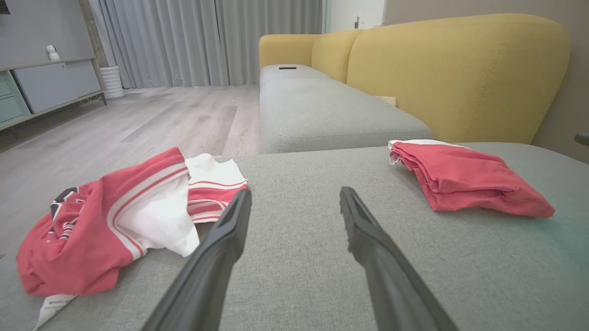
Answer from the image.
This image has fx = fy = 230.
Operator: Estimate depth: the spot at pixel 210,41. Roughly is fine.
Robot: Depth: 3.3 m.
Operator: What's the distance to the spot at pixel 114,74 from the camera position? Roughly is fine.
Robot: Depth: 2.7 m.
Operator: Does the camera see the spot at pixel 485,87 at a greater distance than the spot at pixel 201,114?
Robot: No
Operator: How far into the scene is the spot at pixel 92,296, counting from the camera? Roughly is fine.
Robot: That's 0.2 m.
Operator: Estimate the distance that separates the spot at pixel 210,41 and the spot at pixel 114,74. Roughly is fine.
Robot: Roughly 1.4 m in a straight line.
